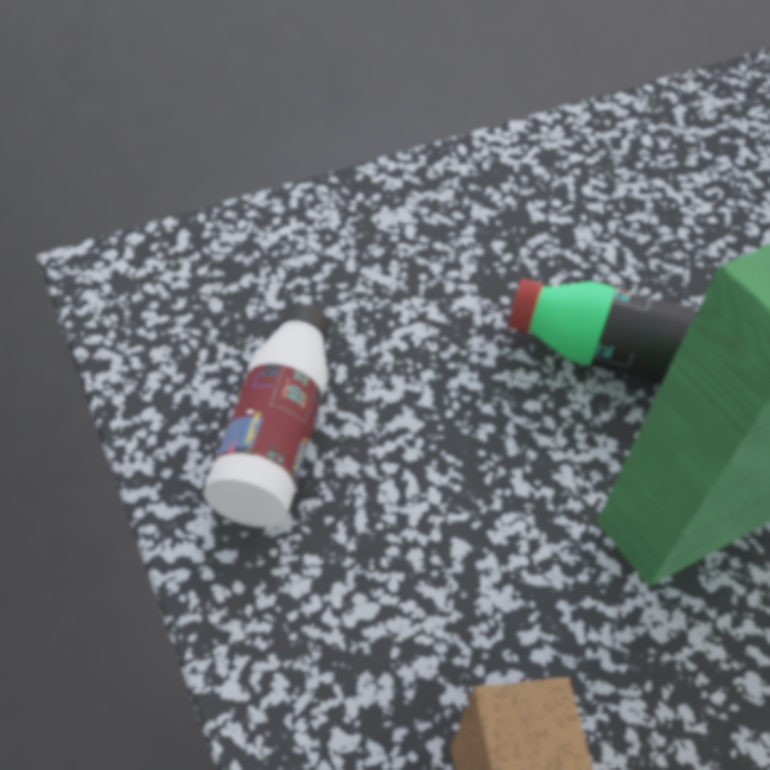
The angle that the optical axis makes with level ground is 52°.
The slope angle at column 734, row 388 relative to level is 90°.
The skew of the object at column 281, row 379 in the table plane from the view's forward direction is 7°.
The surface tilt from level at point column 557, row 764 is 0°.
